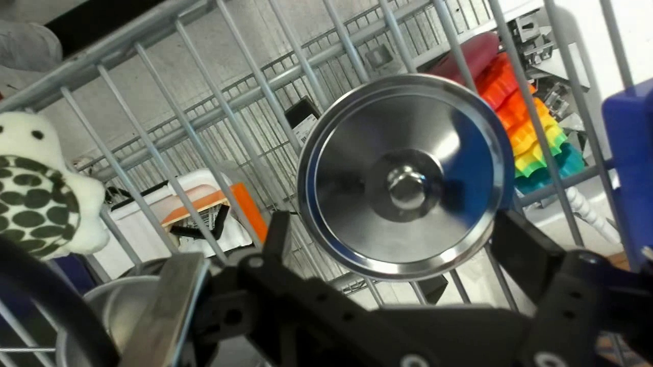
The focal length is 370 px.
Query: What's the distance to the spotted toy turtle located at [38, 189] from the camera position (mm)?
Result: 155 mm
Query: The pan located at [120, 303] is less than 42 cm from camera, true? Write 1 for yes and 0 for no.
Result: 1
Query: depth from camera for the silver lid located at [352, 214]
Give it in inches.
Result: 7.4 in
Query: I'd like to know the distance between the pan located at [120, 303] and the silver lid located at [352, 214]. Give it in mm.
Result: 126 mm
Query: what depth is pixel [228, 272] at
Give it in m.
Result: 0.119 m
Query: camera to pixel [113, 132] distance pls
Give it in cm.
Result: 90.3 cm
